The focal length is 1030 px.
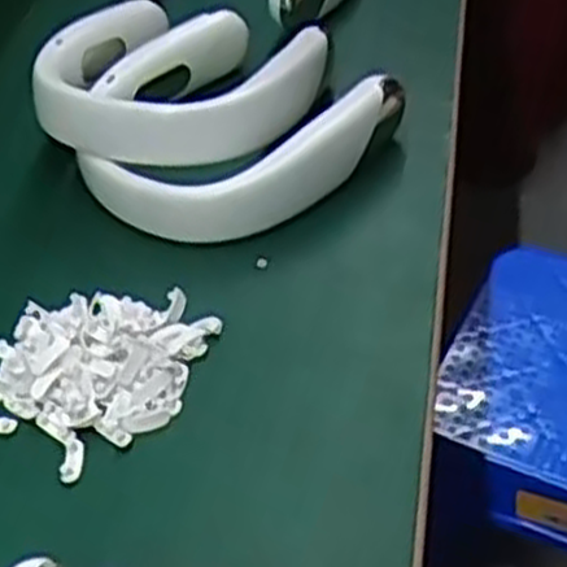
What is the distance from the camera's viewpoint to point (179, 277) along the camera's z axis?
2.208 ft

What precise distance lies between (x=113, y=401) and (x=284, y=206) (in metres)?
0.180

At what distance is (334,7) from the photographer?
948mm

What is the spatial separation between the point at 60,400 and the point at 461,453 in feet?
1.568

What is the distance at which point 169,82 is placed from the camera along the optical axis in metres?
0.817

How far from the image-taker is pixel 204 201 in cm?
67.2

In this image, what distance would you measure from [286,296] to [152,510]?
0.521 ft

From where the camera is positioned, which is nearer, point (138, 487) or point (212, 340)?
point (138, 487)

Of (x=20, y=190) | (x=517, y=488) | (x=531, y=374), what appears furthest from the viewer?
(x=531, y=374)

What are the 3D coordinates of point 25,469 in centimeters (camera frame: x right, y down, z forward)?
(-14.2, 10.2, 56.1)

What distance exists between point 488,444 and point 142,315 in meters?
0.543

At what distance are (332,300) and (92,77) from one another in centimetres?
29.2

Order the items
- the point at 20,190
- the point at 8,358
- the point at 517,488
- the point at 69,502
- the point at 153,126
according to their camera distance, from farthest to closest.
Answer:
the point at 517,488 > the point at 20,190 > the point at 153,126 > the point at 8,358 > the point at 69,502

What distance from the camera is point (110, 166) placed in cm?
69.6

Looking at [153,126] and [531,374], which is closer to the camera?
[153,126]

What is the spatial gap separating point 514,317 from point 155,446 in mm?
593

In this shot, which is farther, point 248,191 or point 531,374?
point 531,374

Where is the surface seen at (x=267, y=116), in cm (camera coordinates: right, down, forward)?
(-1.1, -11.3, 69.9)

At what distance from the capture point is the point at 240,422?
0.581m

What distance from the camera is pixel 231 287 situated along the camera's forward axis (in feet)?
2.161

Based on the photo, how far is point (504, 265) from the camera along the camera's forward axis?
1082mm

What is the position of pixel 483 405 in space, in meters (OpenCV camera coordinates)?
(0.206, 0.126, 1.073)

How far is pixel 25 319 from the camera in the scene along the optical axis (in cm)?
63.4
